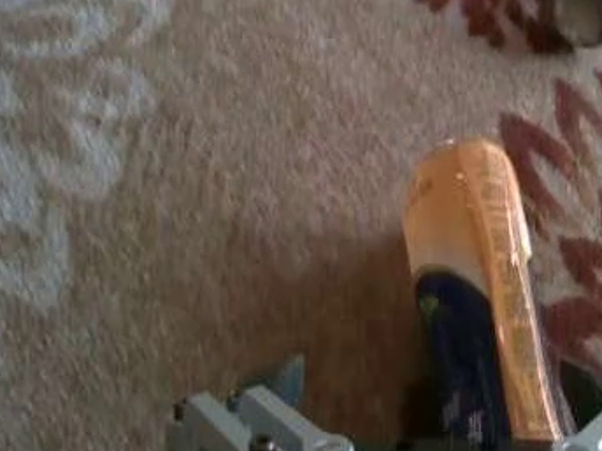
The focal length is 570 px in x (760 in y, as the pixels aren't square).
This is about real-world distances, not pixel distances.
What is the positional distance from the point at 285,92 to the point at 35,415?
0.186m

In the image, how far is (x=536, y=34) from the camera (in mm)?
421

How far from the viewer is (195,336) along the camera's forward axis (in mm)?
292

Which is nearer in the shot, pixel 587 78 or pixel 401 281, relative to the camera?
pixel 401 281

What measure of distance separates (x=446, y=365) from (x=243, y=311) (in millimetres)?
106

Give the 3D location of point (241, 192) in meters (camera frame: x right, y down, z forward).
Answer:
(-0.032, -0.014, 0.329)

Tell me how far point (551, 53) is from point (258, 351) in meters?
0.286

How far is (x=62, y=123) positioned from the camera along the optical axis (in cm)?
33.5

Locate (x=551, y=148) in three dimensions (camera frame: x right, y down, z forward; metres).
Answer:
(0.173, -0.040, 0.371)

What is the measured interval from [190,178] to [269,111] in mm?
59

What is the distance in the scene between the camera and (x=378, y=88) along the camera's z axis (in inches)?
14.76

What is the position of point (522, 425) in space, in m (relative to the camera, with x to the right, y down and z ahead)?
(0.090, 0.062, 0.225)

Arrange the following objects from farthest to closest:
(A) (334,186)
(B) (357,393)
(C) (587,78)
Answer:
(C) (587,78) → (A) (334,186) → (B) (357,393)

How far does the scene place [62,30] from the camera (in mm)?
364

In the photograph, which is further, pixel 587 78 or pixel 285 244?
pixel 587 78

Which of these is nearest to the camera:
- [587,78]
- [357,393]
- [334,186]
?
[357,393]

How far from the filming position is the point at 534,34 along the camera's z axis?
16.56 inches

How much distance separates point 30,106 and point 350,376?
0.206 m

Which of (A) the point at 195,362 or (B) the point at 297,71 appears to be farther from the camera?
(B) the point at 297,71

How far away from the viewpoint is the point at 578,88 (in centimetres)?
40.0

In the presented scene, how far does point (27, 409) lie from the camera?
0.891ft

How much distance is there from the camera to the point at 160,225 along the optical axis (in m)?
0.316

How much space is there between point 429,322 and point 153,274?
13.9 centimetres
